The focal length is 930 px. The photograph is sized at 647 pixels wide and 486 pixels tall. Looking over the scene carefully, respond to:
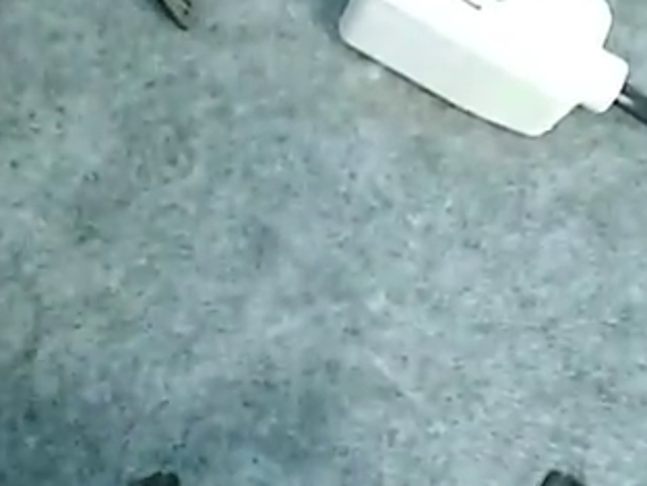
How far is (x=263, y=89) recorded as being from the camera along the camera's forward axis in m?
0.195

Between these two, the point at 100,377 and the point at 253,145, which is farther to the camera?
the point at 253,145

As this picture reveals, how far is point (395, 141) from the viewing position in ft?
0.649

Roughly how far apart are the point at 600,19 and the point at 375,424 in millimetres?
98

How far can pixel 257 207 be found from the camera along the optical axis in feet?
0.601

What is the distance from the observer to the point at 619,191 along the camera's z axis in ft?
0.679

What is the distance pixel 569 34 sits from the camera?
0.649ft

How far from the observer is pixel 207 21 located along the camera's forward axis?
0.200m

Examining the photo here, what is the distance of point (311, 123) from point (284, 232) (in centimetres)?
2.6

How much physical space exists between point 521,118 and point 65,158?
95 mm

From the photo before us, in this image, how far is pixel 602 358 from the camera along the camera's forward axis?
188 mm

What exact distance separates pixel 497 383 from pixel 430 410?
0.015 meters

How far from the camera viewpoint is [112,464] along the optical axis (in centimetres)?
15.5

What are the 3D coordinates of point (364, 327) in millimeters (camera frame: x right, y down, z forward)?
(8, 16, 178)

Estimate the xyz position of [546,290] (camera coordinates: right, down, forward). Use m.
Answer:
(0.045, 0.010, 0.191)

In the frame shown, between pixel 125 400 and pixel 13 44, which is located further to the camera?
pixel 13 44

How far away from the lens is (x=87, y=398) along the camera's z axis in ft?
0.522

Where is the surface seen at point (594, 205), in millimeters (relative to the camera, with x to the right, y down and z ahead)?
(57, -8, 204)

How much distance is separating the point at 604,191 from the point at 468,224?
0.034 m

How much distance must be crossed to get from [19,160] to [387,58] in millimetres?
79
